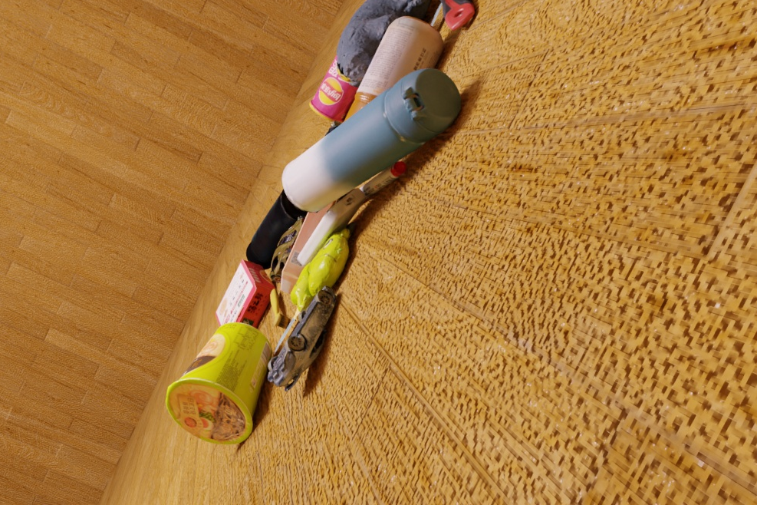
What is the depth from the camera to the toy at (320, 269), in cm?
78.7
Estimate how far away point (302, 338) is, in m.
0.697
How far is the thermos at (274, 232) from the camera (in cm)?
116.9
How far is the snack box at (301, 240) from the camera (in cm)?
93.7
